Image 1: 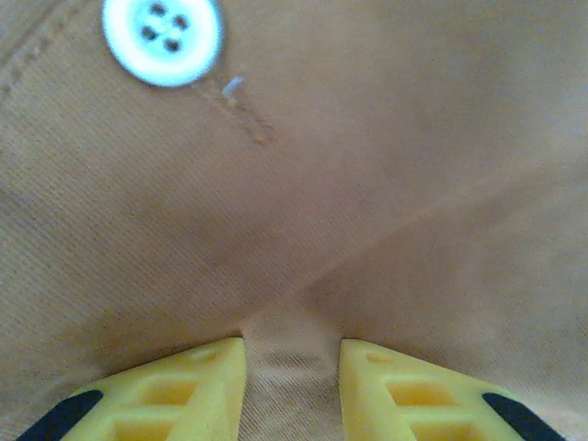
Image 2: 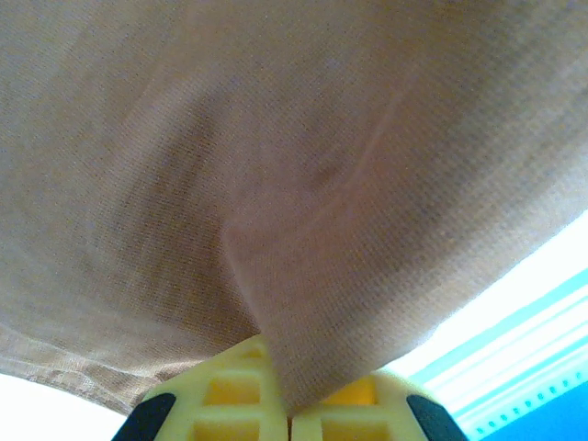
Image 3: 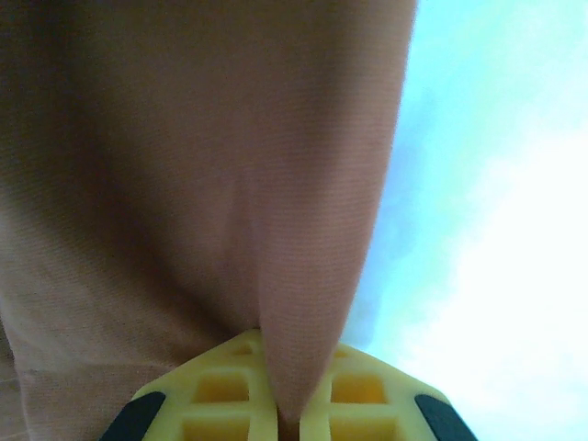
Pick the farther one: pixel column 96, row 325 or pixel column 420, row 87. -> pixel column 96, row 325
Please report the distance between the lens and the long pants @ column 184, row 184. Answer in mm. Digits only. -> 88
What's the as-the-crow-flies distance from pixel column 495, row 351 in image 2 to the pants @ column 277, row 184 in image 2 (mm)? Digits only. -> 207
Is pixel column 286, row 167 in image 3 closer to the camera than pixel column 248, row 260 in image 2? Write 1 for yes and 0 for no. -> 1
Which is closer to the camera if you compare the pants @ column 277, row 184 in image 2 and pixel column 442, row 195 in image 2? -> pixel column 442, row 195 in image 2
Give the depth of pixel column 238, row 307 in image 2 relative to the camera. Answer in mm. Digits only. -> 112
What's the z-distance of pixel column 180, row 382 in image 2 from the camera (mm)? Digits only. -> 68
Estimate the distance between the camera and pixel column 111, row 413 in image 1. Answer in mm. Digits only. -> 58
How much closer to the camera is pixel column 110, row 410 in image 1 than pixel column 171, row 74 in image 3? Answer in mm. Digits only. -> 21
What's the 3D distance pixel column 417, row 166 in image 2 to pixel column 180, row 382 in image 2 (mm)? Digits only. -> 60
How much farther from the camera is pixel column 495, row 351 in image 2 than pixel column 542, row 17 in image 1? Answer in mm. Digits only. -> 142
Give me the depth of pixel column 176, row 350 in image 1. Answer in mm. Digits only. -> 83
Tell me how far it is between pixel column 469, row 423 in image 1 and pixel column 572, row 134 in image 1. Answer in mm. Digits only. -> 78
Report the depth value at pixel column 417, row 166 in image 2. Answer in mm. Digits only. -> 66
